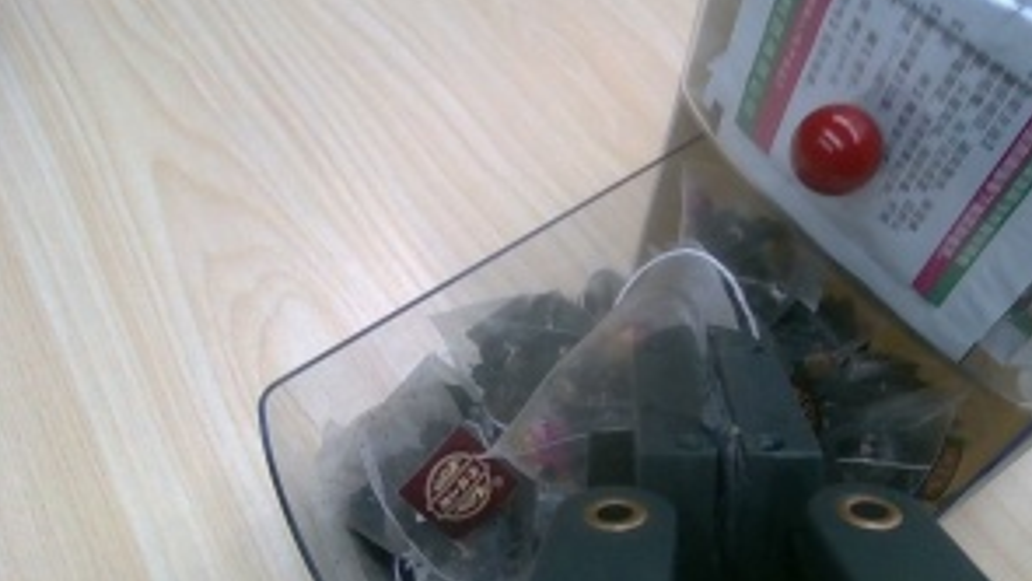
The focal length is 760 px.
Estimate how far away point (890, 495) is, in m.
0.08
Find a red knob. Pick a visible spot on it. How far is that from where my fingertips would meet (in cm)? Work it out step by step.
Where the fingertips would meet: at (685, 380), depth: about 11.2 cm
Red knob: at (837, 148), depth: about 14.2 cm
Forward = object depth - fingertip depth = 14.2 - 11.2 = 3.0 cm
Right of the fingertips: about 3.1 cm
Down from the fingertips: about -4.1 cm
Total distance = sqrt(forward^2 + right^2 + down^2) = sqrt(3.0^2 + 3.1^2 + (-4.1)^2) = 6.0 cm
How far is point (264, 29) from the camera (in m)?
0.35
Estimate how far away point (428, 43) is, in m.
0.36
